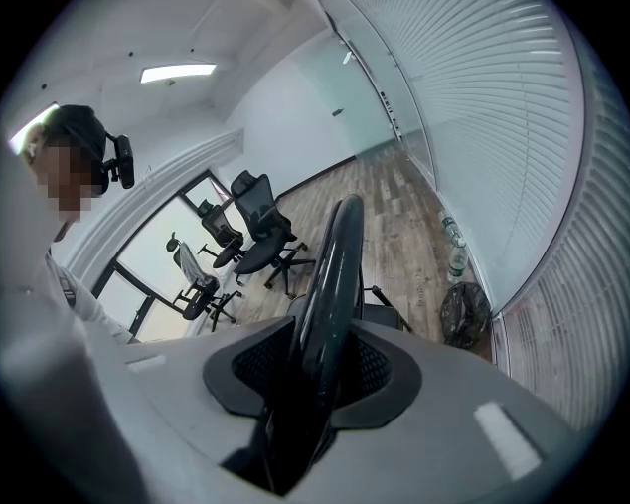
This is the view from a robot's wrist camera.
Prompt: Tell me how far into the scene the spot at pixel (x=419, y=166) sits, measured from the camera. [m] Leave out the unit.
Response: 1.408

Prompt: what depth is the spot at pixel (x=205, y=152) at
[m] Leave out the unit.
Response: 2.169

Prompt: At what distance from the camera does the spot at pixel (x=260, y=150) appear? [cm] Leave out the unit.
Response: 289.2

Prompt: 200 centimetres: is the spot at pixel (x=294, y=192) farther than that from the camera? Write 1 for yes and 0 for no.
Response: 1

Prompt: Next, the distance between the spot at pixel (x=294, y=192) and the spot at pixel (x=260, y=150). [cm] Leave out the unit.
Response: 124.9

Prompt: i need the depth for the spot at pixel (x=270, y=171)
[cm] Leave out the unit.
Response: 325.5

